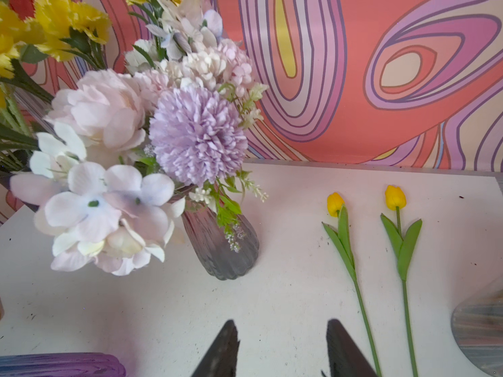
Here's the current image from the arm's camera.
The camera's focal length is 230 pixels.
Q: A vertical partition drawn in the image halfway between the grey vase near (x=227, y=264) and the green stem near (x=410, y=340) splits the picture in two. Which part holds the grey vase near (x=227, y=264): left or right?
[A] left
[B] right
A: A
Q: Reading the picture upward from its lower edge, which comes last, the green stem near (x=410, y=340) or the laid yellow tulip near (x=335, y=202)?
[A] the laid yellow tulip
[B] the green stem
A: A
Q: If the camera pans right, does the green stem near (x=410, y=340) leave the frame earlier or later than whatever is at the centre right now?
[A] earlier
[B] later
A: B
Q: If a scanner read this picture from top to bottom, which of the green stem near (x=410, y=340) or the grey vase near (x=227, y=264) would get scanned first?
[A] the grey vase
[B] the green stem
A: A
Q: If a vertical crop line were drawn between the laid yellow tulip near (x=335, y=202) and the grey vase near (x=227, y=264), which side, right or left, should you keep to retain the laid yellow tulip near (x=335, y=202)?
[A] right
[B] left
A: A
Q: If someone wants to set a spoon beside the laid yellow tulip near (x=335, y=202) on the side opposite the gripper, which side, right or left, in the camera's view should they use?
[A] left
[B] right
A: B
